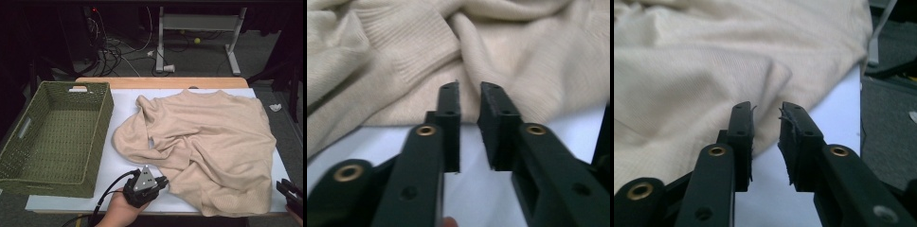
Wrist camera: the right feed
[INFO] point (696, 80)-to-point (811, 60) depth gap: 7.9 centimetres
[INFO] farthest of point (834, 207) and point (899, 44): Point (899, 44)
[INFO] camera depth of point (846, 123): 19.1 centimetres
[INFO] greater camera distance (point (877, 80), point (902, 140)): Point (877, 80)
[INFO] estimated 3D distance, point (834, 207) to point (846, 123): 13.8 centimetres
